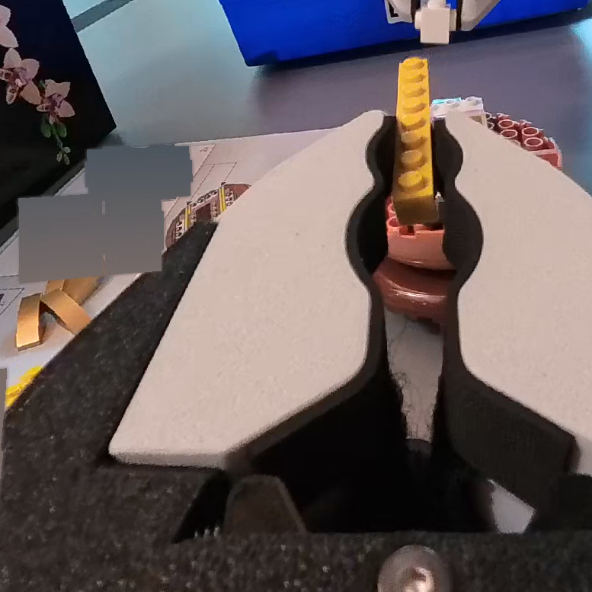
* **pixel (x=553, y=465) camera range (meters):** 0.067
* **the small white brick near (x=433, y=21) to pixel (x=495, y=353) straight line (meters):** 0.115
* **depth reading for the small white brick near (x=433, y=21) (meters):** 0.153
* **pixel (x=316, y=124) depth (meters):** 0.374
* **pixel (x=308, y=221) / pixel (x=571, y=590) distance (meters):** 0.060
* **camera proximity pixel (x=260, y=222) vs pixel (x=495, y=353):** pixel (x=495, y=353)
